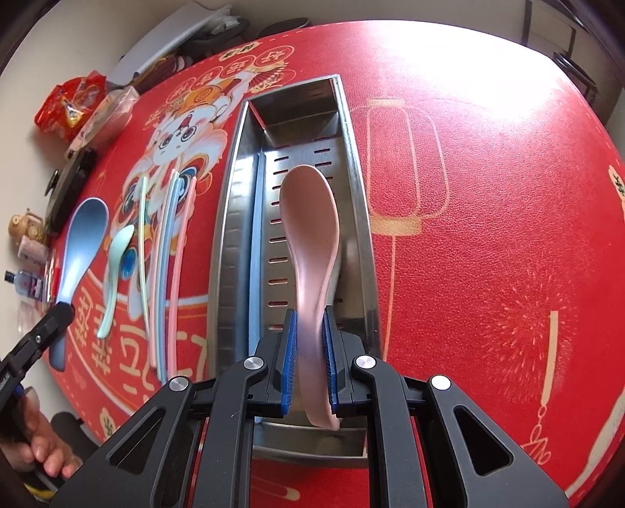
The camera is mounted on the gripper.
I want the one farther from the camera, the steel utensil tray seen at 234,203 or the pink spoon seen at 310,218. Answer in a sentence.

Of the steel utensil tray seen at 234,203 and the pink spoon seen at 310,218, the one with the larger depth is the steel utensil tray.

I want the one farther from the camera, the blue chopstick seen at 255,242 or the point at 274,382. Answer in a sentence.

Of the blue chopstick seen at 255,242 and the point at 274,382, the one with the larger depth is the blue chopstick seen at 255,242.

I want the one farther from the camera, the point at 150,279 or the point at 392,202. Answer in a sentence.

Of the point at 150,279 and the point at 392,202, the one with the larger depth is the point at 150,279.

